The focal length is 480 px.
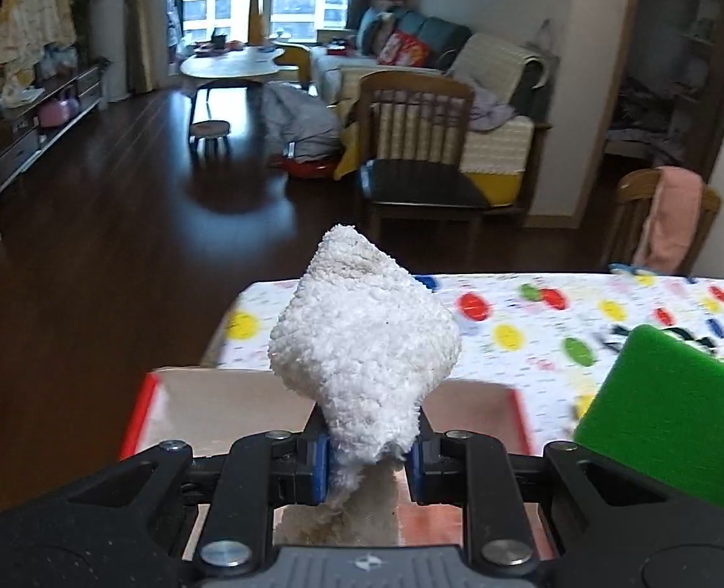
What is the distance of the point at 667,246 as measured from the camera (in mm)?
1123

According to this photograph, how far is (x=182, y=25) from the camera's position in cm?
406.5

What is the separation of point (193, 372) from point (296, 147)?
7.343ft

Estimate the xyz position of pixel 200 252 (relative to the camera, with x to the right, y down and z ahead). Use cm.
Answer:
(-66.8, -17.4, 191.5)

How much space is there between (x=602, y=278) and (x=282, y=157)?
2.150 m

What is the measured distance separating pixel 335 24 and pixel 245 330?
463.9 centimetres

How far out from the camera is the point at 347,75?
241.5 centimetres

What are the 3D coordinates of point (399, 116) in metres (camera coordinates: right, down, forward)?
(0.140, -0.666, 1.721)

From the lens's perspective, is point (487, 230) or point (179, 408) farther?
point (487, 230)

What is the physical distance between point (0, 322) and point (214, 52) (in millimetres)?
2713

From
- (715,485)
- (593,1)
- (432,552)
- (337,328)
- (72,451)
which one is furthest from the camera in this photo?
(593,1)

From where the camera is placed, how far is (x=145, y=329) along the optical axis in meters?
1.519

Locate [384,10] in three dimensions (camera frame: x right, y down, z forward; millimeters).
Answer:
(191, -2531, 3757)

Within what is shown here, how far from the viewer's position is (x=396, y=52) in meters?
3.025

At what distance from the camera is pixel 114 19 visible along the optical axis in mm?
3329

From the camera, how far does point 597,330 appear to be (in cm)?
57.0

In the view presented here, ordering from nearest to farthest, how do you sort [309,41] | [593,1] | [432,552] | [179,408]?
[432,552]
[179,408]
[593,1]
[309,41]

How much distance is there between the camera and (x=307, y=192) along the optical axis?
94.27 inches

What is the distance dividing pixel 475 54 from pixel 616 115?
149.2 centimetres

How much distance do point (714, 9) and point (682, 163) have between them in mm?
1108

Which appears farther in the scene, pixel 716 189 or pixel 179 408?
pixel 716 189

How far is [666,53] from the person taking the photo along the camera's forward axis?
2.772 m
